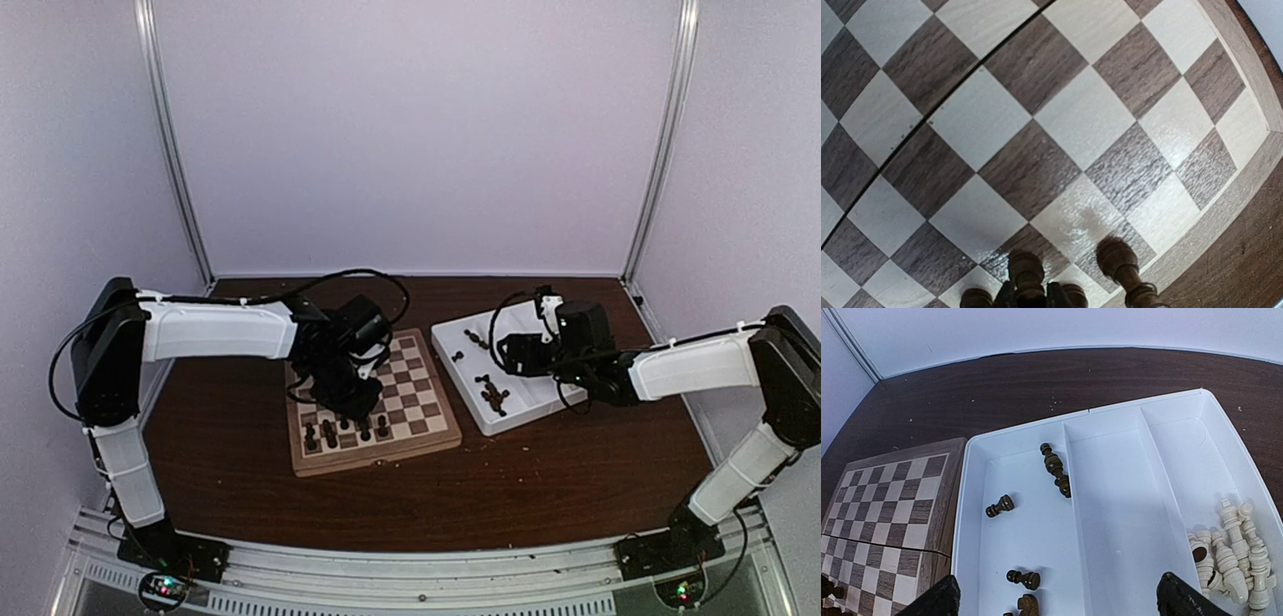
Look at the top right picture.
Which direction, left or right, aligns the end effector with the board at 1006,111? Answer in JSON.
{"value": "left"}
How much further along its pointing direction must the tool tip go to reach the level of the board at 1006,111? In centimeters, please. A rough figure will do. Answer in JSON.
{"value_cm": 4}
